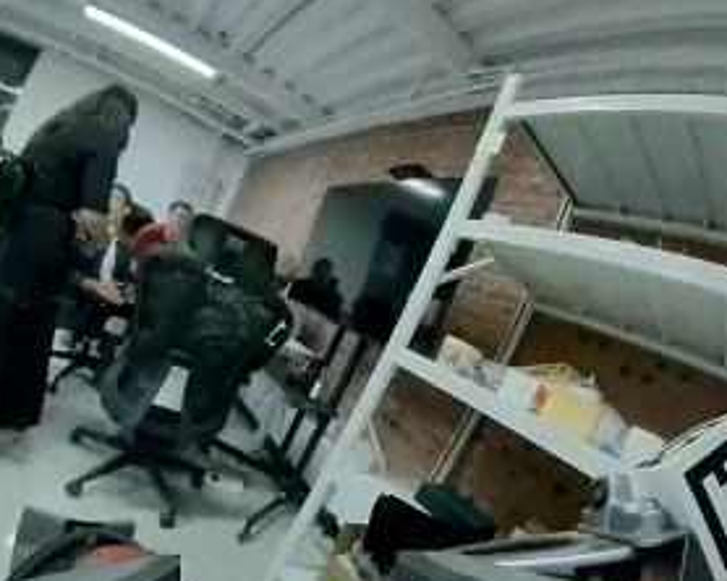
What's the as-the-crow-flies distance from the surface at x=404, y=268 to the surface at x=69, y=490 in cm? Digits only.
Answer:
158.7
What's the as-the-crow-flies distance from the surface at x=642, y=417 to the surface at x=192, y=30 in cm? Digits only.
Answer:
420.5
What's the as-the-crow-flies distance from the surface at x=448, y=242 to the surface at x=40, y=223 in cm? Digits only.
Answer:
129.7
Find the distance between the surface at x=40, y=223 and the camera. In cm, please. Digits only.
Answer:
103.4
